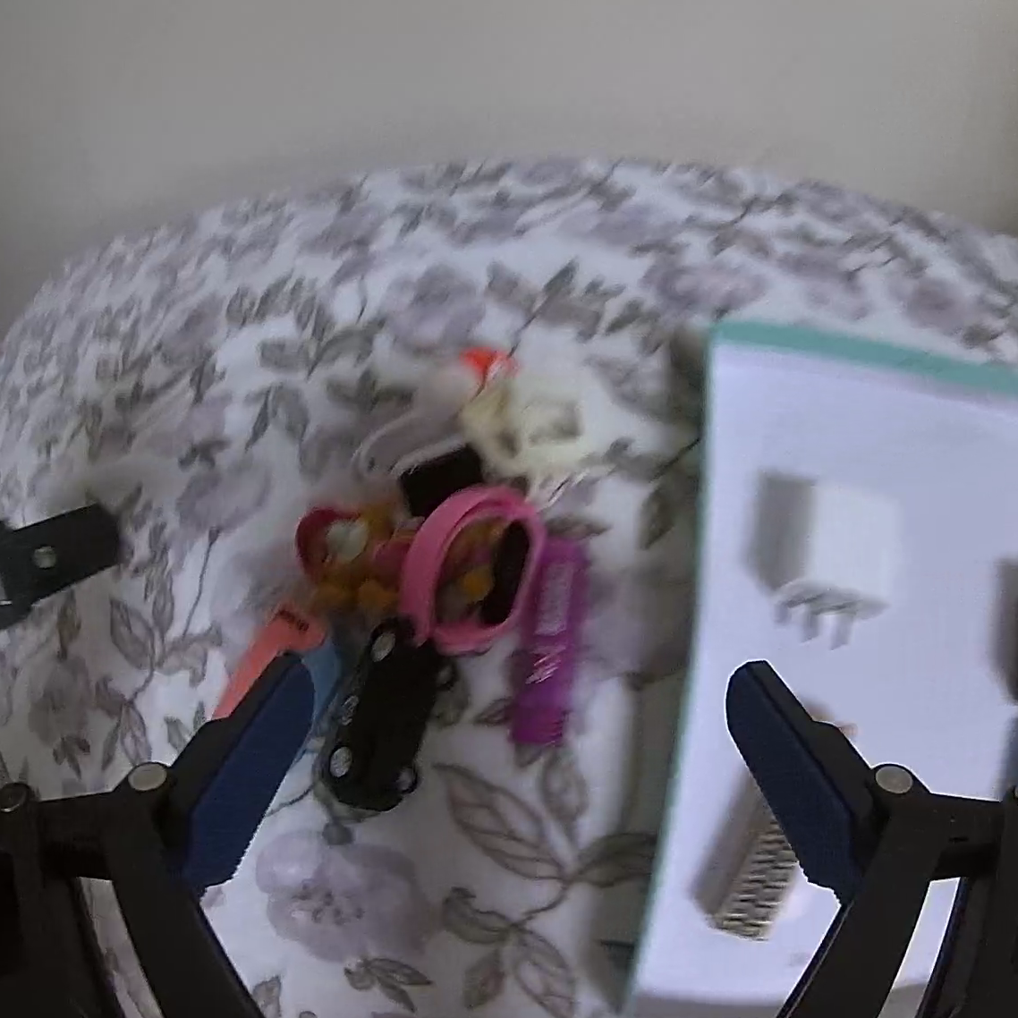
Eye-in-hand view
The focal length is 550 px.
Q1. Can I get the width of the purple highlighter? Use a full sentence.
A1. A grasp on the purple highlighter requires a jaw opening of about 0.8 in.

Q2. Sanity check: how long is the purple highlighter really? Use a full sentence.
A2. The overall length of the purple highlighter works out to 3.1 in.

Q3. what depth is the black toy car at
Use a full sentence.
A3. The picture puts the black toy car at a depth of 7.0 in.

